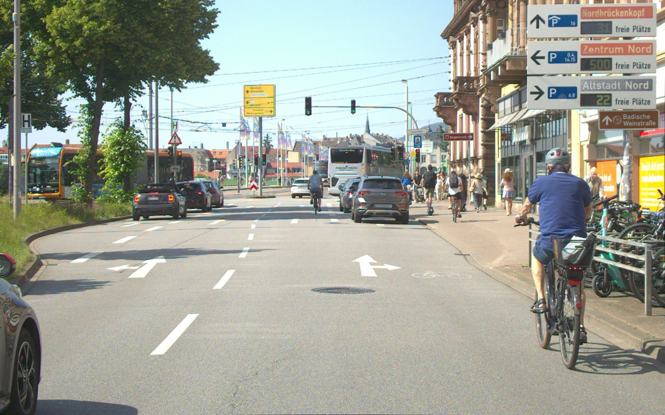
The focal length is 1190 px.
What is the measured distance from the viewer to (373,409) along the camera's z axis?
302 inches

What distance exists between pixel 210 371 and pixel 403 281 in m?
8.33

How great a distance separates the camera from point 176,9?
42.7 metres

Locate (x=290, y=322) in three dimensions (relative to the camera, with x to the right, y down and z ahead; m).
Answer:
(-0.40, 1.20, 12.01)

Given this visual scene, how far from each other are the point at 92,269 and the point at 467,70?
51970mm

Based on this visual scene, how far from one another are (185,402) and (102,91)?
125 ft

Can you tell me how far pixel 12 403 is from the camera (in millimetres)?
6917

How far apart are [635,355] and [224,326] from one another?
3.94 m

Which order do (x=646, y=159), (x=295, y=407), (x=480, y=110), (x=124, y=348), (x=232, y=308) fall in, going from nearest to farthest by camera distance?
(x=295, y=407) < (x=124, y=348) < (x=232, y=308) < (x=646, y=159) < (x=480, y=110)

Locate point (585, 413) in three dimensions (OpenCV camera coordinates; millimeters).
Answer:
(1646, 1351, 7661)

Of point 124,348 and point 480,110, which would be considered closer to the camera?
point 124,348

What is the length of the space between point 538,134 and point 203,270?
1015 inches

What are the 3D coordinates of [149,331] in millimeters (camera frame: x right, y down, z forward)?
(-1752, 1237, 11492)

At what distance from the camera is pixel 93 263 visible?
67.6 ft

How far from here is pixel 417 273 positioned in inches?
729

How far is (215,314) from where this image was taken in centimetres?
1261

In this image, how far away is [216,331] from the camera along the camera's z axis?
11334 mm

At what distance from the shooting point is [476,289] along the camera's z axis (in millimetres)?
16169

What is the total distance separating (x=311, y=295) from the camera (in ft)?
48.1

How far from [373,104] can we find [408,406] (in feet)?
215

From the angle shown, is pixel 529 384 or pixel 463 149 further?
pixel 463 149

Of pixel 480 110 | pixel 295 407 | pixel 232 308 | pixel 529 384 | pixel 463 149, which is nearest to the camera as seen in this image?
pixel 295 407

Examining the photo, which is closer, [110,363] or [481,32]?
[110,363]
